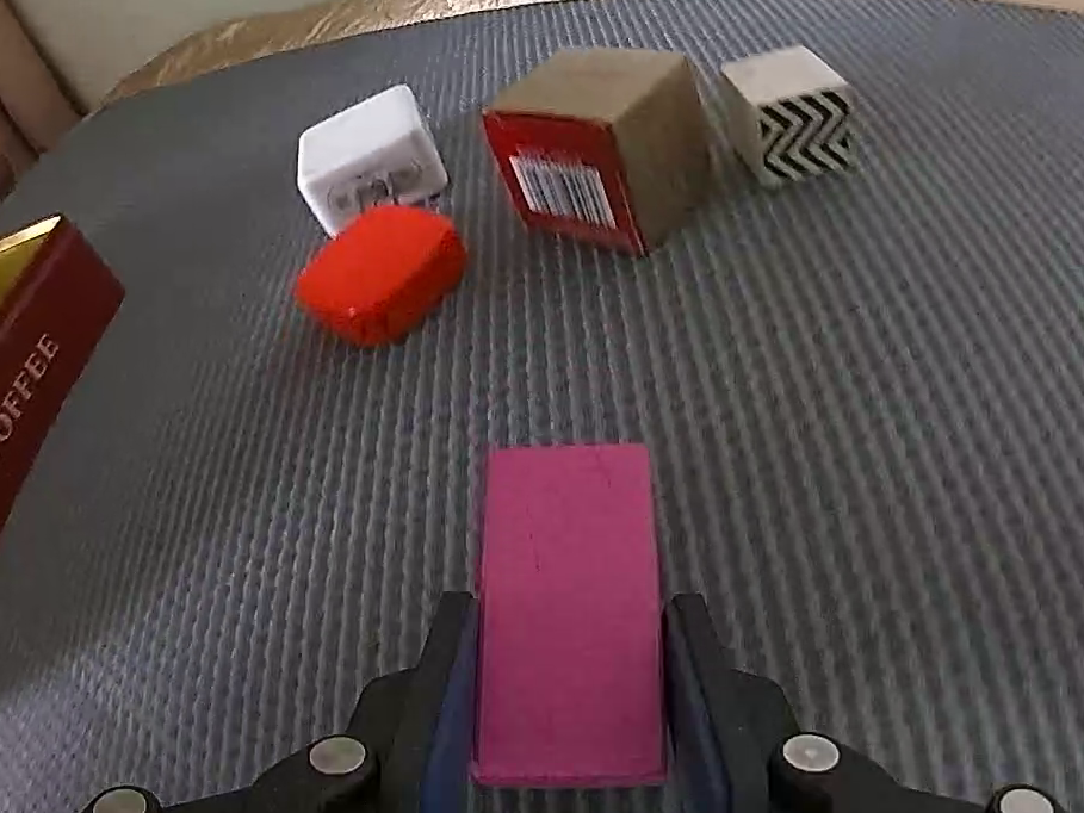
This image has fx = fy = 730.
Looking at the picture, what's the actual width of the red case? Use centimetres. 4.8
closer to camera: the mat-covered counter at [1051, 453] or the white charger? mat-covered counter
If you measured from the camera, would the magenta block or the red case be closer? magenta block
